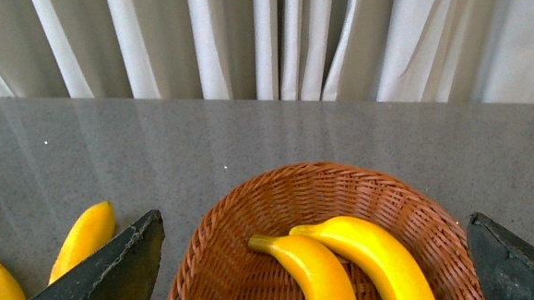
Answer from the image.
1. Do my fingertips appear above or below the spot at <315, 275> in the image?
above
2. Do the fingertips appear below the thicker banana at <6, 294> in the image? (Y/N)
N
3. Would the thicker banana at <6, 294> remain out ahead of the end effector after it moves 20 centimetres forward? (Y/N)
N
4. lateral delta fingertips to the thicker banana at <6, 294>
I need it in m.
0.240 left
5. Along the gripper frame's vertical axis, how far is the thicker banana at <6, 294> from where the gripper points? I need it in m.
0.195 down
